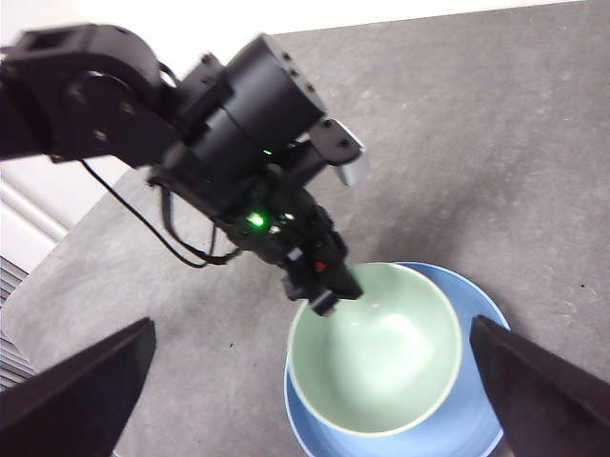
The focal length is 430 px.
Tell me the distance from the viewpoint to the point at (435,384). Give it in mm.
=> Its depth is about 330 mm.
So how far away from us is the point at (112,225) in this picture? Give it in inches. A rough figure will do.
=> Approximately 29 in.
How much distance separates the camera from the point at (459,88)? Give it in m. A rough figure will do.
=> I'd say 0.59 m.
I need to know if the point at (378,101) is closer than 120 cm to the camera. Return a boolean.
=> true
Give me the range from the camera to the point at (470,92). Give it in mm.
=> It's roughly 575 mm from the lens.
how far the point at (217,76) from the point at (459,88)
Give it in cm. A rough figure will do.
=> Somewhere around 45 cm.
